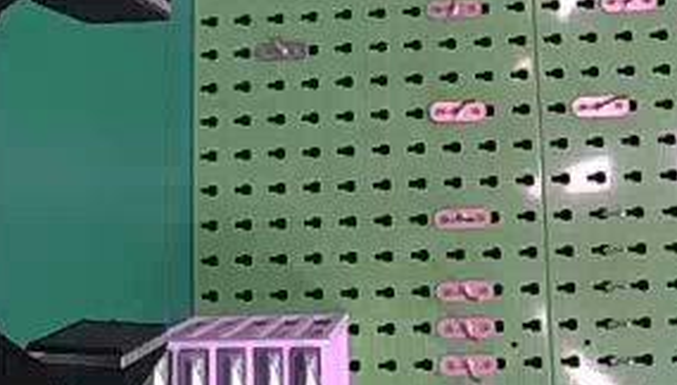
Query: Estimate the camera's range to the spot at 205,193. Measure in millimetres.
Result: about 763 mm
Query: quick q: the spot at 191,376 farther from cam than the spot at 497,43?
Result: no
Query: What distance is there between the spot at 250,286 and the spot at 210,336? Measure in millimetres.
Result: about 131 mm
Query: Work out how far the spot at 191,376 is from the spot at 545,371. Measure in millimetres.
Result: about 449 mm
